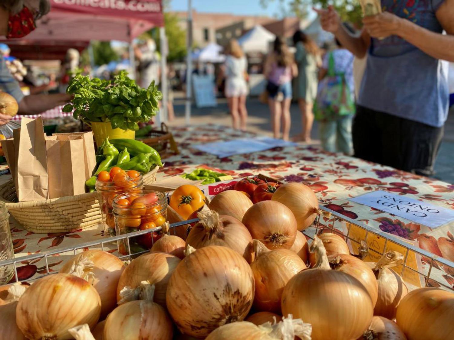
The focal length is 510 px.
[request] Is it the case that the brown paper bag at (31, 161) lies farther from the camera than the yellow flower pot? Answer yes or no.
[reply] No
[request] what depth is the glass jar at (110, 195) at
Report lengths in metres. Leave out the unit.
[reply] 1.17
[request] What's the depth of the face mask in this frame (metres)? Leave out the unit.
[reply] 1.78
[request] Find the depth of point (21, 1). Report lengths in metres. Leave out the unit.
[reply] 1.69
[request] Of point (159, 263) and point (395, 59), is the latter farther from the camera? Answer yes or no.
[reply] Yes
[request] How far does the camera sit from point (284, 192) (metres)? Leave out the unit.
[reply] 1.08
